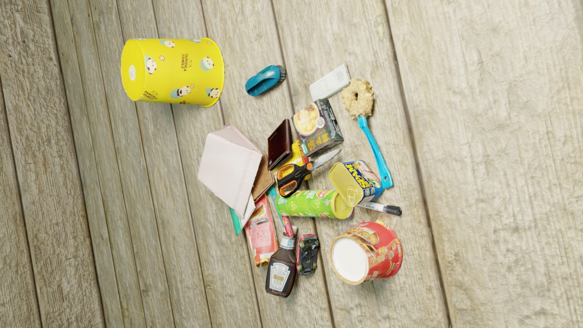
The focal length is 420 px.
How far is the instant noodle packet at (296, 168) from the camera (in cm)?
112.7
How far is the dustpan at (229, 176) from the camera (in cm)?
129.7
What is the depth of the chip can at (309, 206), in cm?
106.0
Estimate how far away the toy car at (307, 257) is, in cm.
111.0
